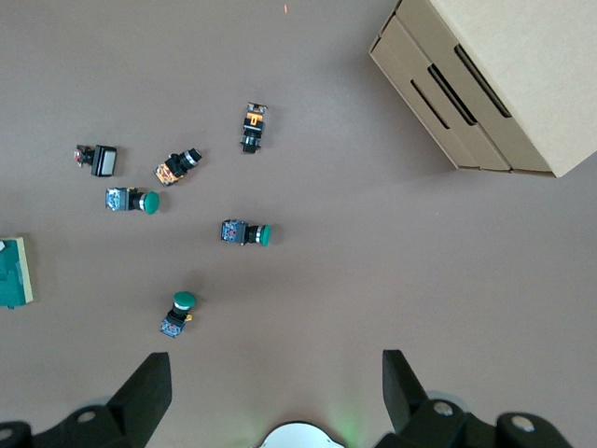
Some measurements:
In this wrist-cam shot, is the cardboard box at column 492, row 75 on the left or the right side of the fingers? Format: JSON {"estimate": "right"}
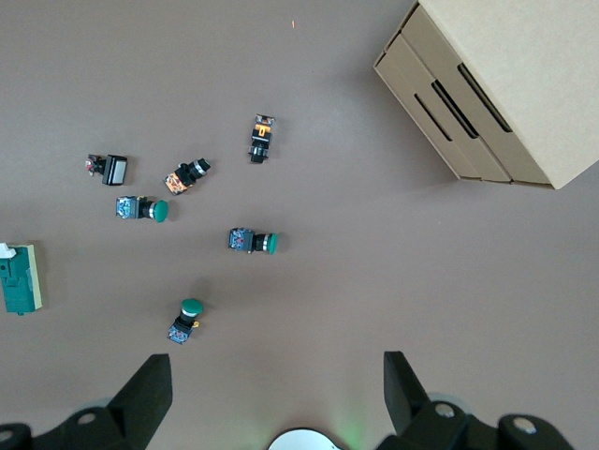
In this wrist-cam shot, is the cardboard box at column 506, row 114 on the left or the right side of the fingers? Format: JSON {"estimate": "right"}
